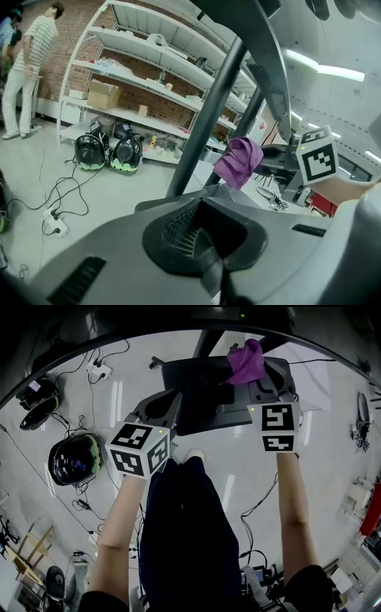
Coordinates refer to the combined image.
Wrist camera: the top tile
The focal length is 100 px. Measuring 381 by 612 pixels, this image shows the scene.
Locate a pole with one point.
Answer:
(213, 114)

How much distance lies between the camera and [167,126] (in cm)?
134.5

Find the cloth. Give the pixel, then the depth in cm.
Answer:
(239, 161), 19.0 cm

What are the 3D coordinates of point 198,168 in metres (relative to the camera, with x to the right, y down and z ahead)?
(0.101, 0.197, 1.277)

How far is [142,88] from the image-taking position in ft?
4.758

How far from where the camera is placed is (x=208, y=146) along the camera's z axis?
1.913 metres

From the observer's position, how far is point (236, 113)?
7.342ft

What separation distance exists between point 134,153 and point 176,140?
3.539ft

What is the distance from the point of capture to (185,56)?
916mm

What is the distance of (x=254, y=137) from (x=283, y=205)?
5.672ft

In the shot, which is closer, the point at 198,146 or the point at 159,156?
the point at 198,146

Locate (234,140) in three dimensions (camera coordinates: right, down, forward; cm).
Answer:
(9.9, -2.6, 21.7)

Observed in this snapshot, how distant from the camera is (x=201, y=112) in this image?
23.5cm

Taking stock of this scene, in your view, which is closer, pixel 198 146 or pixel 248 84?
pixel 198 146

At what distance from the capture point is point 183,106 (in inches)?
71.51

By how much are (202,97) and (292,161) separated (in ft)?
6.602

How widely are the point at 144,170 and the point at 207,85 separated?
157.8cm

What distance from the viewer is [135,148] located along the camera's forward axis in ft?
3.441

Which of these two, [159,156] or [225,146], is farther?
[225,146]
